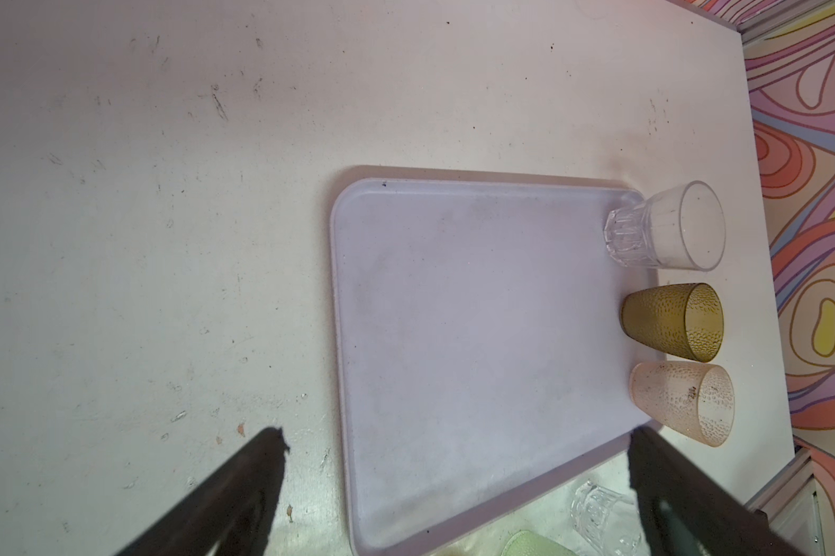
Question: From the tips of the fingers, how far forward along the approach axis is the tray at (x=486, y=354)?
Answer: Still 7.1 in.

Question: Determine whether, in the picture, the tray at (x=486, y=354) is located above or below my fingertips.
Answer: In the picture, the tray at (x=486, y=354) is above the fingertips.

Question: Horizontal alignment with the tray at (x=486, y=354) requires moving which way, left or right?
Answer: Easy: right.

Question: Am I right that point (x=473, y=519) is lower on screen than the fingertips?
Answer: Yes.

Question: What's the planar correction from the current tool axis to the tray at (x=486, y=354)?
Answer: The gripper should go 1.1 in right and 5.3 in down.

